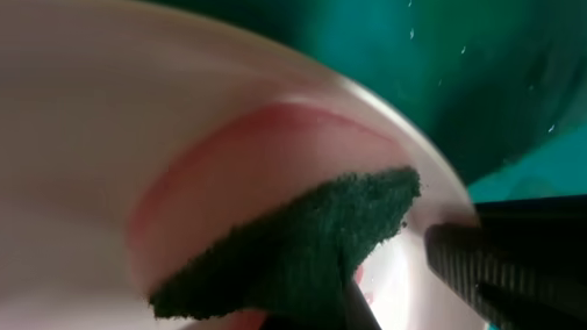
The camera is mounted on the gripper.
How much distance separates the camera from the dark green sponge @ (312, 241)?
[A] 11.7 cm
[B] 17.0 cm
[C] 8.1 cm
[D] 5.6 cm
C
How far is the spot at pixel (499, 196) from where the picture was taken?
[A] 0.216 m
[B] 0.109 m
B
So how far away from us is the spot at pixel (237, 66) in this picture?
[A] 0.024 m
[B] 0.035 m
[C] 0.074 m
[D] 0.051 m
C
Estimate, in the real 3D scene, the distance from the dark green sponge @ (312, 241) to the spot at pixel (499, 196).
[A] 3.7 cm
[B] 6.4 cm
B
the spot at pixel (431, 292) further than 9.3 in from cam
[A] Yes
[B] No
B
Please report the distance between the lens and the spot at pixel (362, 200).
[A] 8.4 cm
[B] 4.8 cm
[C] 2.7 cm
A
